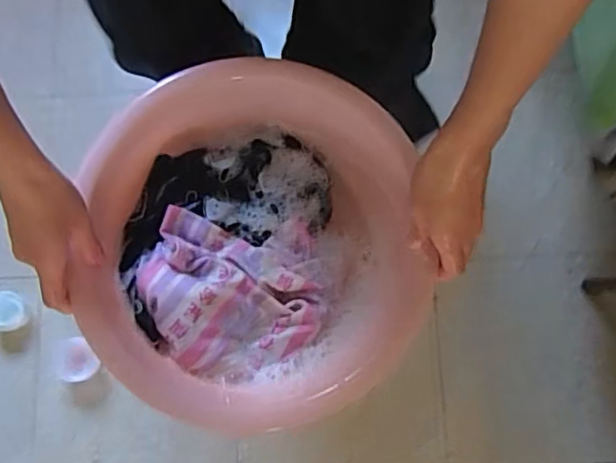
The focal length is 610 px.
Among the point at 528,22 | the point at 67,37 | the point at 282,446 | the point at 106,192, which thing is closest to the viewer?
the point at 528,22

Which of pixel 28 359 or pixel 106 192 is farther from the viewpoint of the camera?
pixel 28 359

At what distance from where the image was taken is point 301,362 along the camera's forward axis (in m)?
0.565

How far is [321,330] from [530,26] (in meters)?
0.318

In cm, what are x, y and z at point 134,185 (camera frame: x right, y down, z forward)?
(-16.6, -4.4, 58.6)

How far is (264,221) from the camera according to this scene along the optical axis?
604mm

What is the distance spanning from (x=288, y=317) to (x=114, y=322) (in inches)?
6.11

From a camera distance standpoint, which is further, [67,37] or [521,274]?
[67,37]

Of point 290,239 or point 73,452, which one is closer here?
point 290,239

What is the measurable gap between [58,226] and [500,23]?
342 millimetres

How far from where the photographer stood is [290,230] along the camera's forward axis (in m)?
0.605

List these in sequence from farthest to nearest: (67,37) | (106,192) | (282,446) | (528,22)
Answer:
(67,37) → (282,446) → (106,192) → (528,22)

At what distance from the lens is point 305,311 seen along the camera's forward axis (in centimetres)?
57.3

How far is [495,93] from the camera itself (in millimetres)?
402

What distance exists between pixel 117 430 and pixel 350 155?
1.854ft

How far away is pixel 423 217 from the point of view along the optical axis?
48.6cm

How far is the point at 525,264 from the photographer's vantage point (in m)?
0.938

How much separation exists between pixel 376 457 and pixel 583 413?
30.0 centimetres

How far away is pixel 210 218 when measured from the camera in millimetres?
586

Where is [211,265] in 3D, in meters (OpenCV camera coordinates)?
(-0.090, 0.031, 0.567)

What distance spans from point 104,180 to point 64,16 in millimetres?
643

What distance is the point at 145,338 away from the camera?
1.794 ft

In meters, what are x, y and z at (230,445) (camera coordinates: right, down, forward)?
(-0.111, 0.305, 0.876)
